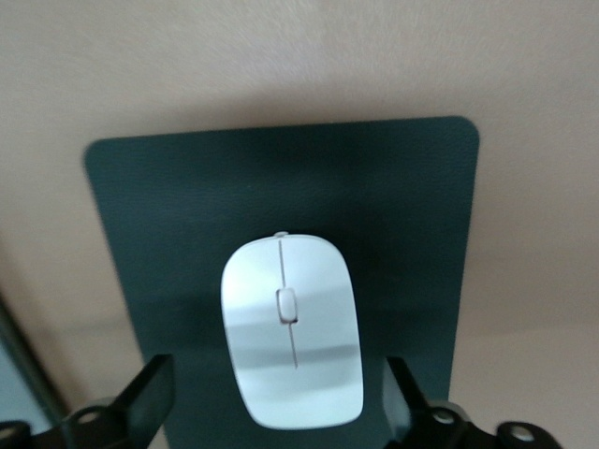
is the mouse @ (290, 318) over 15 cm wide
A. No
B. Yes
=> A
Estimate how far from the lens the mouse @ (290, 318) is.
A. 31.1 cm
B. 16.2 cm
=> B
